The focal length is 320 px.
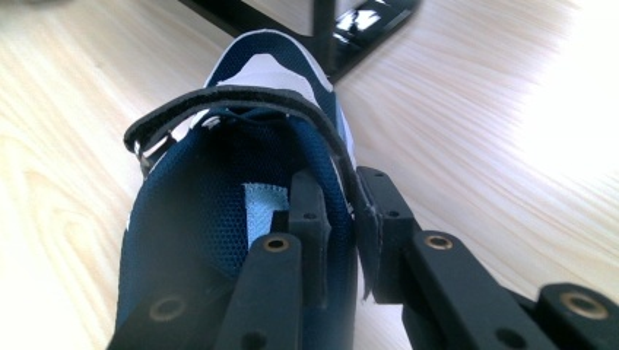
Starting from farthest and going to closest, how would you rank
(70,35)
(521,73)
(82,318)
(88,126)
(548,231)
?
(70,35)
(521,73)
(88,126)
(548,231)
(82,318)

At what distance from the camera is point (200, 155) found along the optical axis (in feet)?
0.362

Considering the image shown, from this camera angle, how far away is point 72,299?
162 millimetres

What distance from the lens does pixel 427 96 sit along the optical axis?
0.761ft

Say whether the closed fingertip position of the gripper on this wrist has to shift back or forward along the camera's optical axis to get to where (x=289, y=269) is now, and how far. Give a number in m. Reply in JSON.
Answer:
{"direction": "back", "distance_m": 0.050}

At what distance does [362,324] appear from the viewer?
0.514 ft

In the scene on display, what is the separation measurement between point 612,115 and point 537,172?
81mm

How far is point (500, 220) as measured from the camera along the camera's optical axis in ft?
0.610

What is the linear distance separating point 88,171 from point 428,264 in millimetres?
216

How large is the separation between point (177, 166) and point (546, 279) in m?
0.192

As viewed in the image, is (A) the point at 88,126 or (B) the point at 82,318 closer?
(B) the point at 82,318

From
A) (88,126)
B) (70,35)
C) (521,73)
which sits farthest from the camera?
(70,35)

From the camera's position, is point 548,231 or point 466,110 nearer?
point 548,231

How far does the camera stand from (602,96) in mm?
230

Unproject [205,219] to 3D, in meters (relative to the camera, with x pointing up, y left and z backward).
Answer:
(-0.015, 0.035, -0.106)

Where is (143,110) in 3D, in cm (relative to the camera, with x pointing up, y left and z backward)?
(4.6, 11.9, -22.7)

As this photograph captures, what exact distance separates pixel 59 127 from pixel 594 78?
0.394 metres

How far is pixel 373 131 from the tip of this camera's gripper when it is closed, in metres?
0.116

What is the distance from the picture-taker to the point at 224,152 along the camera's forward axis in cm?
11.9

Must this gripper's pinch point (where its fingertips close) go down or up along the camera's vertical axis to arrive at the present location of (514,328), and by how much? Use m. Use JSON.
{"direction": "down", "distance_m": 0.017}

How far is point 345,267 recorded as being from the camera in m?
0.095

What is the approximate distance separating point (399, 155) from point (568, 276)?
112 millimetres

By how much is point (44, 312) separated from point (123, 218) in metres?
0.057

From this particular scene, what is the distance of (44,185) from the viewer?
0.197 m

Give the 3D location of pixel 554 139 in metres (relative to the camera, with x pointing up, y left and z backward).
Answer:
(0.024, -0.166, -0.213)

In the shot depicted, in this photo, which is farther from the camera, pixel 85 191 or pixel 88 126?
pixel 88 126

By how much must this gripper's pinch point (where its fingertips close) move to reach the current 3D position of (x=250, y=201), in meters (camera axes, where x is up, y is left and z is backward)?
(-0.003, 0.030, -0.002)
